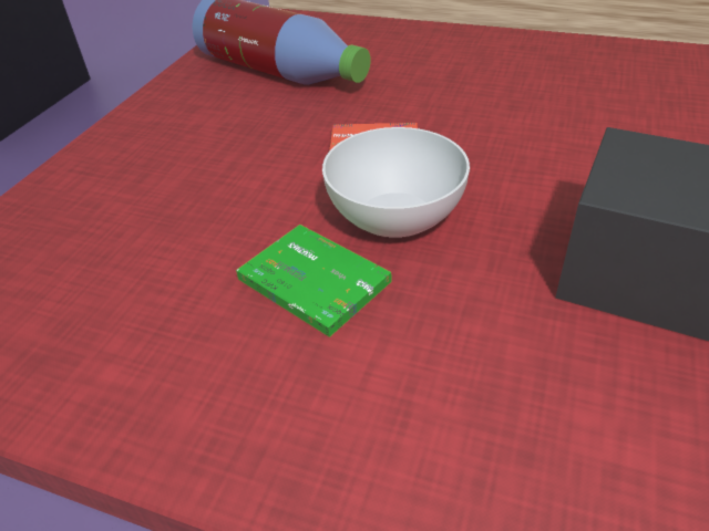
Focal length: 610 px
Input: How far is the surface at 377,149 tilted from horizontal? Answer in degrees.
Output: 72
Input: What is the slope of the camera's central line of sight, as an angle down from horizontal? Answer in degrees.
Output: 42
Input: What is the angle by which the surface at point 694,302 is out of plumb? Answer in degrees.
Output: 0
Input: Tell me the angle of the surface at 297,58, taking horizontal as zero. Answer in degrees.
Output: 79
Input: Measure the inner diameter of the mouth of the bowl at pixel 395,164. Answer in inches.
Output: 3.6
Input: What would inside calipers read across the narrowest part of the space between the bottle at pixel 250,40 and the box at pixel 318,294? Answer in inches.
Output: 7.5
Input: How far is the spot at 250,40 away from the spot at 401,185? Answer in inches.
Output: 9.3
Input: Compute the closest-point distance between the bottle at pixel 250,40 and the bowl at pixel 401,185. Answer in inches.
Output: 4.9
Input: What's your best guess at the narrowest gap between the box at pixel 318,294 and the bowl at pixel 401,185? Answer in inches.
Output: 0.7
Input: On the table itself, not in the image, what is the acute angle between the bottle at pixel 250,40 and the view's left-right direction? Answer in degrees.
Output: 37
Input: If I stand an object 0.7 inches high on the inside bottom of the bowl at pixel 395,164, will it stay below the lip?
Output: Yes
